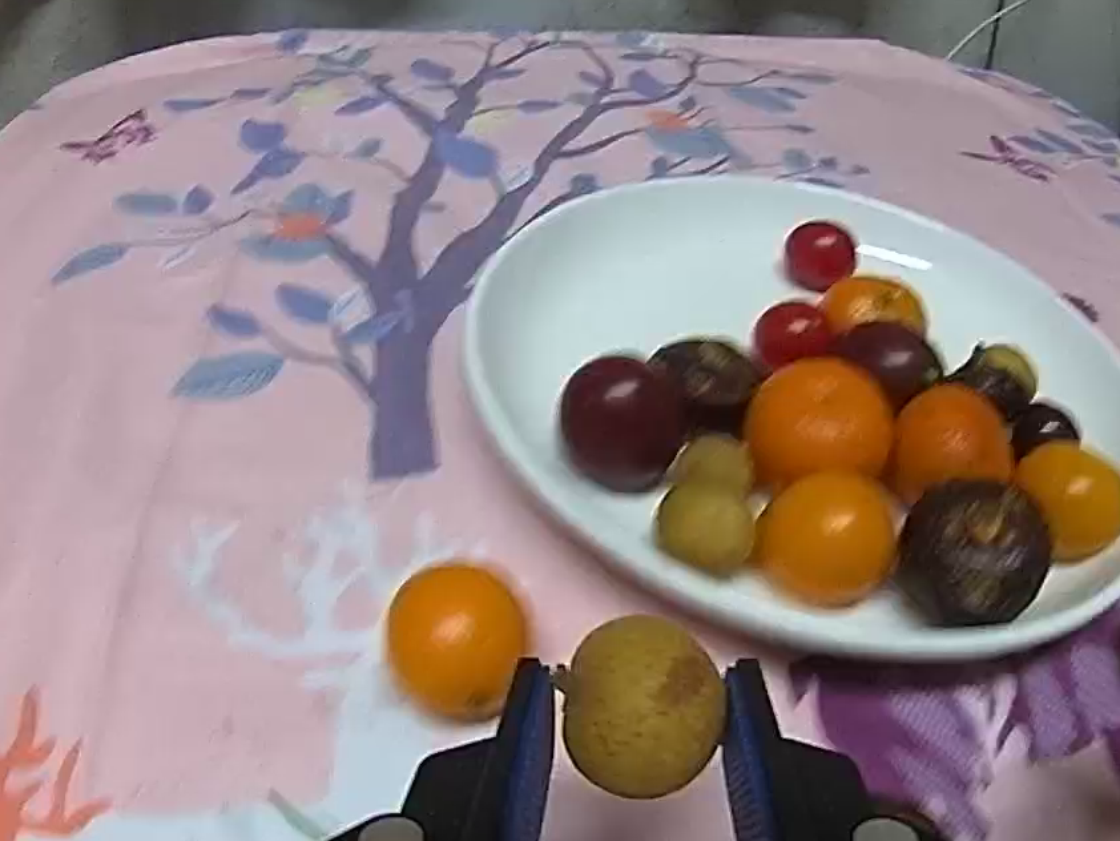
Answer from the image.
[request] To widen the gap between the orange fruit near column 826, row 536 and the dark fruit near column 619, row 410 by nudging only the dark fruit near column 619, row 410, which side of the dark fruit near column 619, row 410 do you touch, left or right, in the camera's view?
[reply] right
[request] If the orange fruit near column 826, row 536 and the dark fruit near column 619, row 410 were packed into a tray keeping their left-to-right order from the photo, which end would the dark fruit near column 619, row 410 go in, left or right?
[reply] left
